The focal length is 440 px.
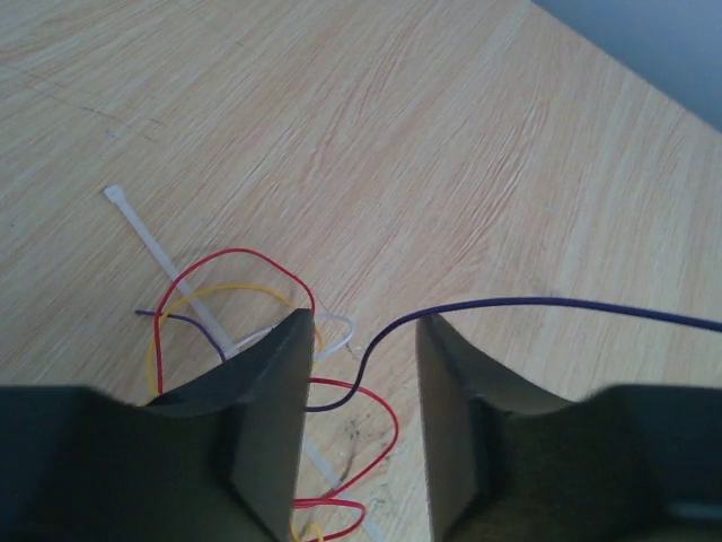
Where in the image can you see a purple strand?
[542,303]

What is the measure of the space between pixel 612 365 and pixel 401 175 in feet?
0.62

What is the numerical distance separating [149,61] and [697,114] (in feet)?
1.91

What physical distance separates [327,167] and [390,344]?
120 mm

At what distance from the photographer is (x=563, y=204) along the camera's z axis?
13.32 inches

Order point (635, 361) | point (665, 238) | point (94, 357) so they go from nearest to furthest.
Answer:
point (94, 357), point (635, 361), point (665, 238)

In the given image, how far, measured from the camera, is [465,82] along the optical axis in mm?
358

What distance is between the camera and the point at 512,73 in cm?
38.3

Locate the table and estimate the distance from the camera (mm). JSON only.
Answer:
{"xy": [395, 136], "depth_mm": 313}

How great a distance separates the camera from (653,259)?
1.133 ft

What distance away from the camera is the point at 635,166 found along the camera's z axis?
0.38m

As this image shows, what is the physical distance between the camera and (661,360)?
12.10 inches

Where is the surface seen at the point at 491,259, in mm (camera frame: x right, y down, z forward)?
(87, -9, 296)

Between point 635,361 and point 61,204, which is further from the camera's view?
point 635,361

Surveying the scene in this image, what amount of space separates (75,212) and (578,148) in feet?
1.21

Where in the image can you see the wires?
[243, 251]

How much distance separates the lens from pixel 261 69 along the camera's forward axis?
29.9 centimetres

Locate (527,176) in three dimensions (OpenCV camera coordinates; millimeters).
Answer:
(128, -74, 338)

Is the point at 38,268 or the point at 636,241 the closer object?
the point at 38,268

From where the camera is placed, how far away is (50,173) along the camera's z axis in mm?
229
